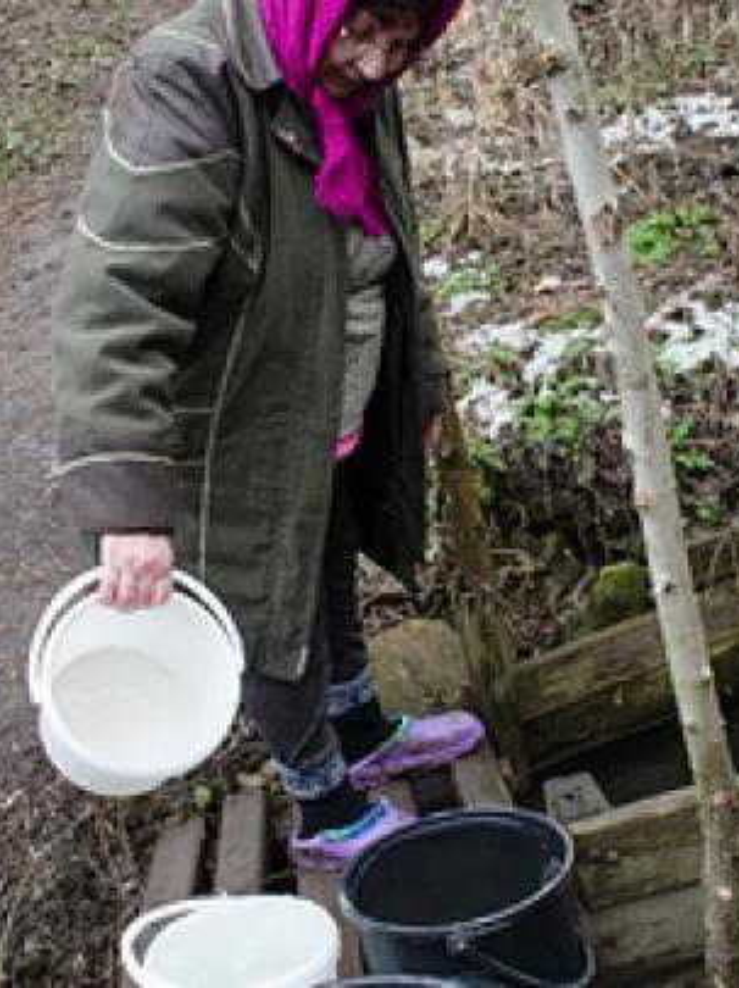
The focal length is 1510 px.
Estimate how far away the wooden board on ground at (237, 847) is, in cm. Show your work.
Opposite edges: (248, 787), (237, 894)
Physical size ≈ 22.8 cm
Apparent size = sqrt((248 - 237)^2 + (894 - 787)^2) = 108 px
Depth = focal length * physical size / apparent size = 1510 * 22.8 / 108 = 318.8 cm
